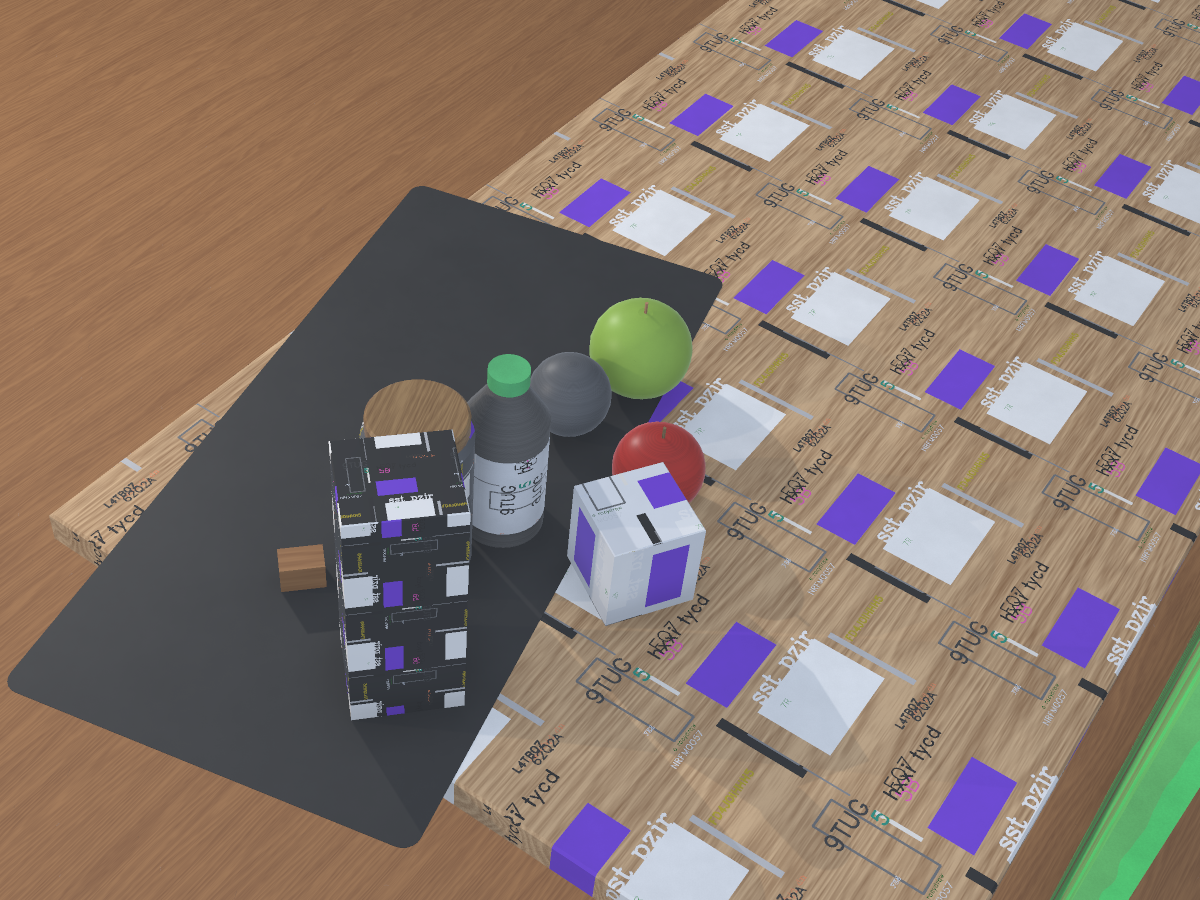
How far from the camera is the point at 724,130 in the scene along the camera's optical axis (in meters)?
1.597

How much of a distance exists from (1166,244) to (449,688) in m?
0.857

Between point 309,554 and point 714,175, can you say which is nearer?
point 309,554

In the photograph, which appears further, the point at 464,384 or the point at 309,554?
the point at 464,384

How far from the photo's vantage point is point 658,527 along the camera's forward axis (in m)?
1.116

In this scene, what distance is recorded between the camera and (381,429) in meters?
1.065

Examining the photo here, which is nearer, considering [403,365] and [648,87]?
[403,365]

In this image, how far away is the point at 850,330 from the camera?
1.400m

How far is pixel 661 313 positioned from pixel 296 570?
35.7 centimetres

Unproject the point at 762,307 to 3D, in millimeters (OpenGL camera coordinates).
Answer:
(143, 125, -1412)

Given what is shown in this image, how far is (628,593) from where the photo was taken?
113.3 centimetres

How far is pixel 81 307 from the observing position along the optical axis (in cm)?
222.9

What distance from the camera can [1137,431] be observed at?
133.9cm

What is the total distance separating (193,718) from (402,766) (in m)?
0.145

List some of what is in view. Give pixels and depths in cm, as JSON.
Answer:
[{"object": "block", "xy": [301, 568], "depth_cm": 113.7}, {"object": "ball", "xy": [573, 392], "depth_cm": 123.3}]

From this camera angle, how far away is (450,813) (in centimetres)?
171.9

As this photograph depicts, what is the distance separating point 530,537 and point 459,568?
21.6 centimetres

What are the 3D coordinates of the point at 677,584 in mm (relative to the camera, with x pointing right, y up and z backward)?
(56, -96, -1151)
